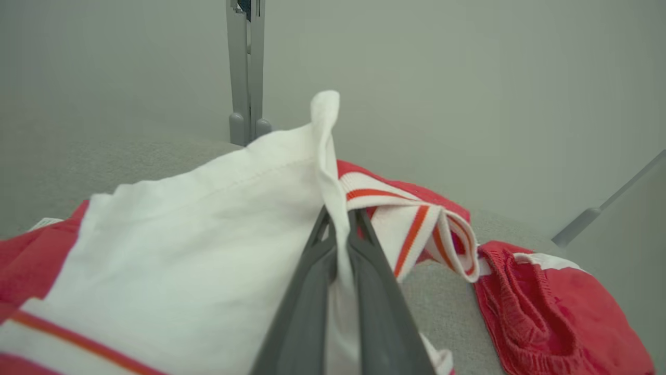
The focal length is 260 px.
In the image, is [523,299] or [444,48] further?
[444,48]

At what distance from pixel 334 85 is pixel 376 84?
0.091 metres

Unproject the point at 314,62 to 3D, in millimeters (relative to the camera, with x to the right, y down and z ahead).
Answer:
(-37, -264, 551)

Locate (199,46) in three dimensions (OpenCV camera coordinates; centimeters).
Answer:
(-29.5, -31.1, 56.6)

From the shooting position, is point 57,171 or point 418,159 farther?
point 418,159

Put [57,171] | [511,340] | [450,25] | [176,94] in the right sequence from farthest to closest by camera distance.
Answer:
[176,94] → [450,25] → [57,171] → [511,340]

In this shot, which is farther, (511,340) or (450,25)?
(450,25)

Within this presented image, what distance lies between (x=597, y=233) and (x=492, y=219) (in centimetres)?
66.4

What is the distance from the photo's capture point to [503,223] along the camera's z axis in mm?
351

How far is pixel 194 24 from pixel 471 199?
794mm

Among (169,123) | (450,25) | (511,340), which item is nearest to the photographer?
(511,340)

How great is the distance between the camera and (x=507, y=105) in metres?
0.546

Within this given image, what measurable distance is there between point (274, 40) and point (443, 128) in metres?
0.421

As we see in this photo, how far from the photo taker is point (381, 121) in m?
0.608

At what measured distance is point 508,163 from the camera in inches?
24.74

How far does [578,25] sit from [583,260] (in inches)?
28.18

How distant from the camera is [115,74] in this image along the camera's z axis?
0.633 m

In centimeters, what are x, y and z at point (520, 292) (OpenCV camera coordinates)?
(15.8, 9.0, 21.2)

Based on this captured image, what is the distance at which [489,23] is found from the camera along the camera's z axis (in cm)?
46.2

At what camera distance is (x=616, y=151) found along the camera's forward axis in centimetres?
57.2

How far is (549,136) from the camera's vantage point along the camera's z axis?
574mm

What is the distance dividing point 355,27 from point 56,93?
84.6 centimetres

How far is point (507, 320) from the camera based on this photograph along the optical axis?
197mm
